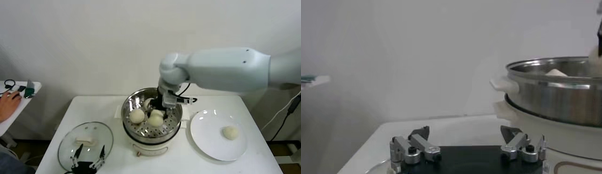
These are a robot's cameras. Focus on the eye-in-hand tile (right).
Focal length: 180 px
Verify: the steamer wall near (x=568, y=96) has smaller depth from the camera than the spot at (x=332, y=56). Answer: Yes.
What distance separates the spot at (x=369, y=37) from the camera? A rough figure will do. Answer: 62 centimeters or so.
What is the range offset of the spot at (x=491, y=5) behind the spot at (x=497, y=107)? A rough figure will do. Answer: That's about 21 centimeters.
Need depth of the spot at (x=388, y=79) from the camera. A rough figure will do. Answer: It's 66 centimeters away.
